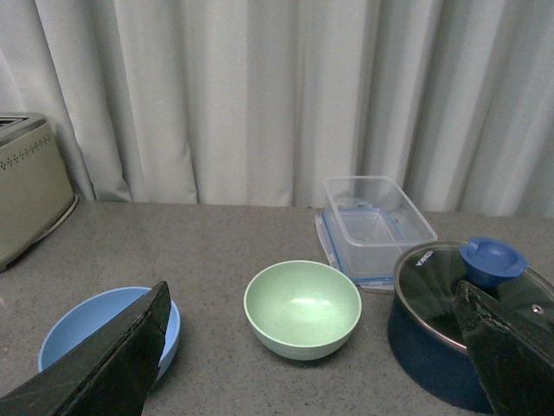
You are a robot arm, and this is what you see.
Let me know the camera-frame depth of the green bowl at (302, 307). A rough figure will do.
The depth is 45 cm.
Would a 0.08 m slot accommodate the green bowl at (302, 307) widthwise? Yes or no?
no
